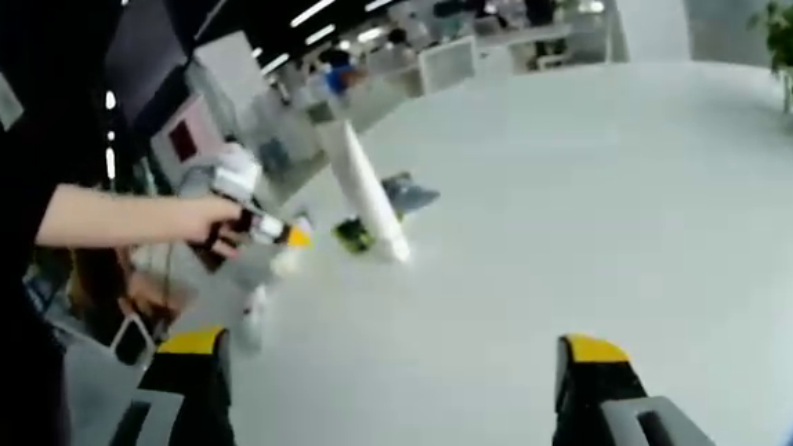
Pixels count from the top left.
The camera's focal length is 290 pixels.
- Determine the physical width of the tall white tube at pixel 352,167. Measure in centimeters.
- About 4.2 cm
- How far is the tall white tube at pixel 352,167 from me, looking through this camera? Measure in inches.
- About 11.8 in
